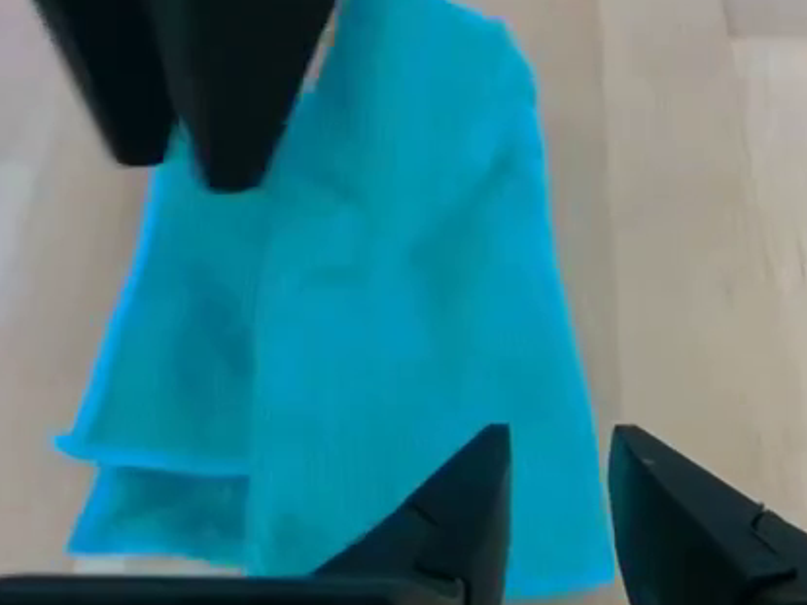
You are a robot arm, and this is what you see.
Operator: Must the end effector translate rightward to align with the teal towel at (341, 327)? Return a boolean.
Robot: False
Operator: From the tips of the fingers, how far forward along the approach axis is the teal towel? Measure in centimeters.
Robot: Around 6.8 cm
